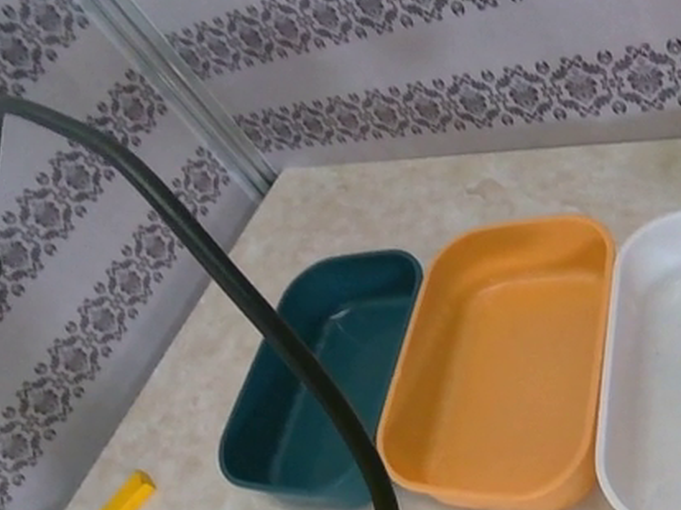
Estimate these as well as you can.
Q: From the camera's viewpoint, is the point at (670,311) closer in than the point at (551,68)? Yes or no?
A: Yes.
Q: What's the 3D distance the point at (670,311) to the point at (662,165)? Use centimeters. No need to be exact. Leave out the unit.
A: 17
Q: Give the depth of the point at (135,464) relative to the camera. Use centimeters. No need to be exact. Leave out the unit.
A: 73
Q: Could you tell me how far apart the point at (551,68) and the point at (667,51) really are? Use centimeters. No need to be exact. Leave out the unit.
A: 10
